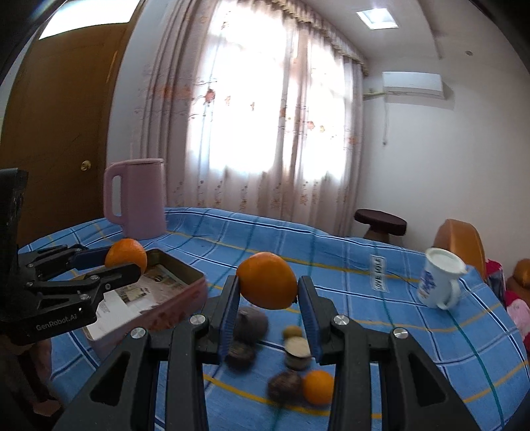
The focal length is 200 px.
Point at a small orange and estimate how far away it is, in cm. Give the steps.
Location: (267, 281)
Edges: (260, 252), (274, 309)
Apparent size = √((274 − 260)² + (309 − 252)²) = 59 px
Actual size ≈ 3.5 cm
Distance = focal length × actual size / apparent size = 200 × 3.5 / 59 = 11.9 cm
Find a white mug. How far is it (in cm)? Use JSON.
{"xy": [439, 271], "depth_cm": 26.6}
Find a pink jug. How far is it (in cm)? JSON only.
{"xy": [142, 219], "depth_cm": 47.1}
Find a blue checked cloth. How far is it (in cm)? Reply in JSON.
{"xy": [208, 246], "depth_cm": 48.2}
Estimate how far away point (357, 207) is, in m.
2.460
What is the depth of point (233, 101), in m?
1.132
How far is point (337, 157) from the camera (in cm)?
203.7
